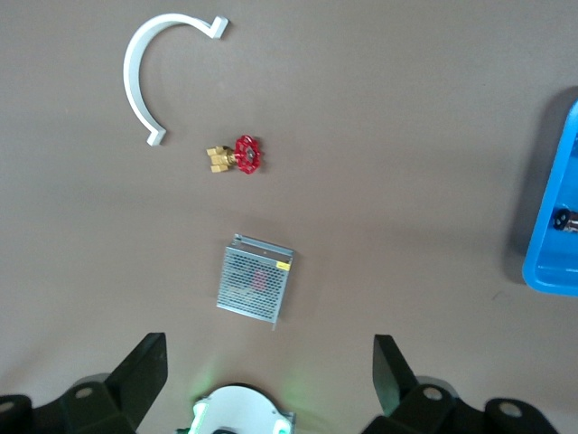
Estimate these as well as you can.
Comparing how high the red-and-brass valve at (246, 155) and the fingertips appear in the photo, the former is higher.
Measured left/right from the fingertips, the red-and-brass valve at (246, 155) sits 5.1 centimetres to the left.
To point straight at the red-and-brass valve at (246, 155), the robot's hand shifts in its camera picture up.
